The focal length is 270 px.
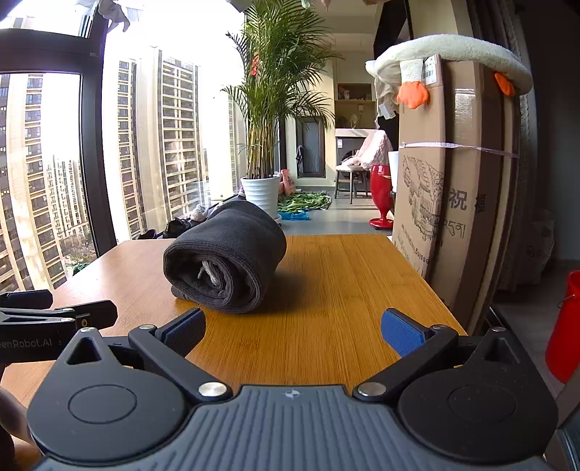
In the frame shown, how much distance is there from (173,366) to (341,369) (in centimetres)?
15.0

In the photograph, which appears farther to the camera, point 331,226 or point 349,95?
point 349,95

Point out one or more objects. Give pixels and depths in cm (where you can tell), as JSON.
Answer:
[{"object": "plush toy", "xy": [453, 54], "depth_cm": 37.0}, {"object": "table", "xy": [344, 290], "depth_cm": 29.5}, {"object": "red bucket", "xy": [566, 326]}]

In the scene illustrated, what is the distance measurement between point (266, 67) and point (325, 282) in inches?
80.37

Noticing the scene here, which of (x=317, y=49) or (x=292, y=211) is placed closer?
(x=317, y=49)

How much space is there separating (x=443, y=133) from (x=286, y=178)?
3.076 m

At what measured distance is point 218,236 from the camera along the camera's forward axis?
0.242 m

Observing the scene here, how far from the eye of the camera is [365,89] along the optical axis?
11.614 feet

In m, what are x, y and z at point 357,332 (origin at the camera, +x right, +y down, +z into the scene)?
(0.056, 0.075, 0.225)

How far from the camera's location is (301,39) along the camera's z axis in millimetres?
1678

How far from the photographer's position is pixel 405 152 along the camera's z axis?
749 mm

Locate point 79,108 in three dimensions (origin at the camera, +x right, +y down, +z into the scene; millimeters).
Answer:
(-842, -547, 708)

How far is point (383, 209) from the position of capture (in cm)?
208.1

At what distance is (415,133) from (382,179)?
1.400 m

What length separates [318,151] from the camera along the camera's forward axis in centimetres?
376.5

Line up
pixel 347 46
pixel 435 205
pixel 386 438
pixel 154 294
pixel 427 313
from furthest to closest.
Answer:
1. pixel 347 46
2. pixel 435 205
3. pixel 154 294
4. pixel 427 313
5. pixel 386 438

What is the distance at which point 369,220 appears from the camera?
222.4 cm

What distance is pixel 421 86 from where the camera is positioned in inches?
17.55
